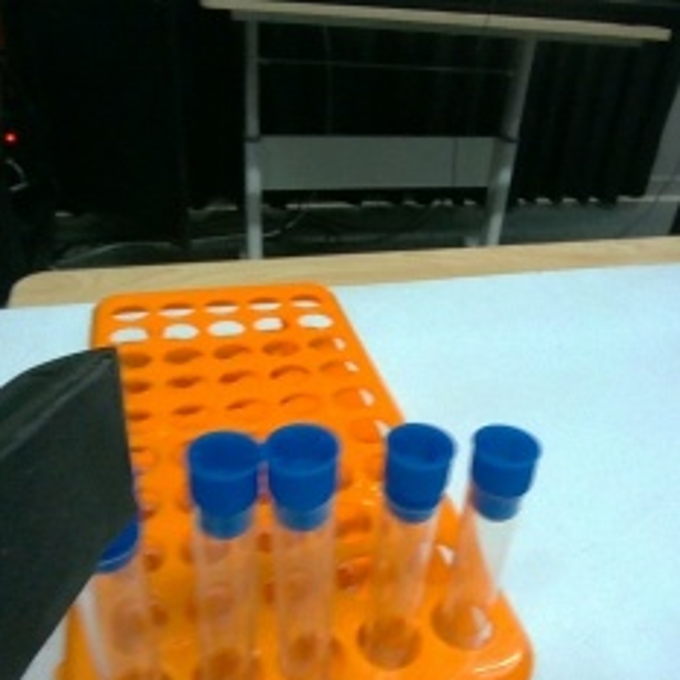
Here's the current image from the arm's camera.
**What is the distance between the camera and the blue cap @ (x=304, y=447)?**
0.135 metres

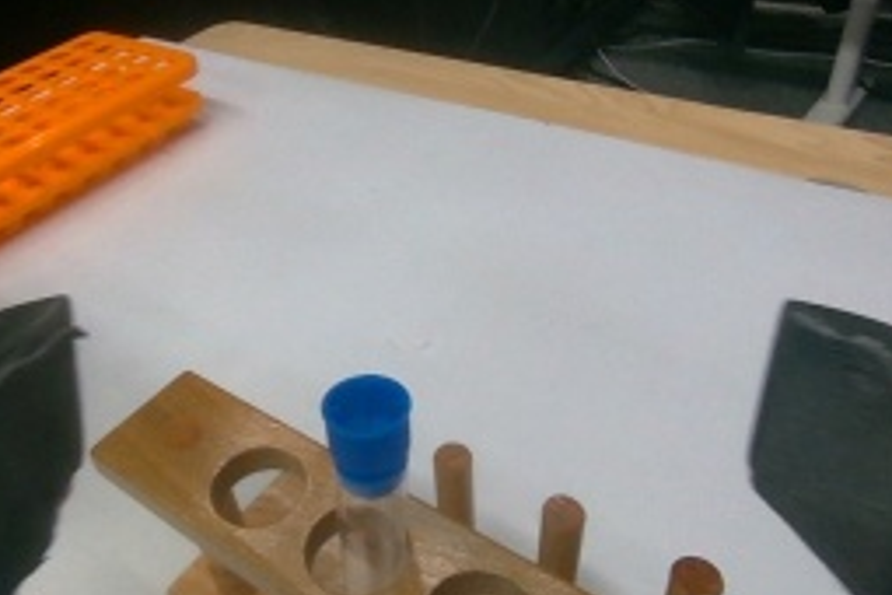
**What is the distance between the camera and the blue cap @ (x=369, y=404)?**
0.138 metres

